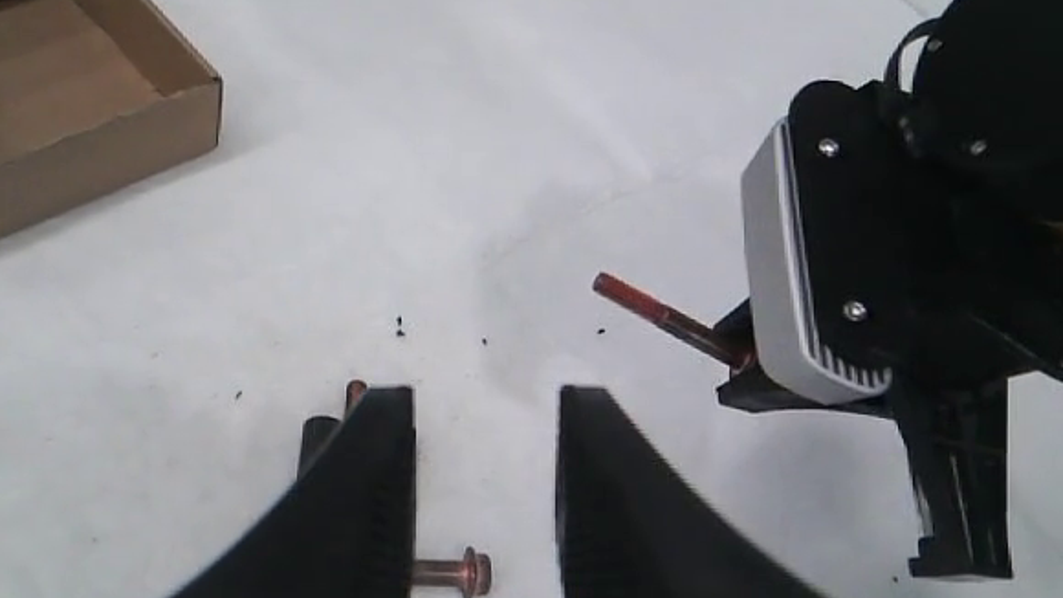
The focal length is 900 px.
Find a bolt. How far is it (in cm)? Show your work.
Location: (470, 573)
Edges: (421, 586), (490, 568)
Apparent size = √((490 - 421)² + (586 - 568)²) = 71 px
Physical size ≈ 2.8 cm
Distance = focal length · physical size / apparent size = 900 · 2.8 / 71 = 35.5 cm
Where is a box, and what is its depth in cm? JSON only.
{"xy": [96, 96], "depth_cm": 47.5}
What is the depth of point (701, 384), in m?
0.456
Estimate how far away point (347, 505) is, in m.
0.086
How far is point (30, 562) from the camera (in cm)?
33.1
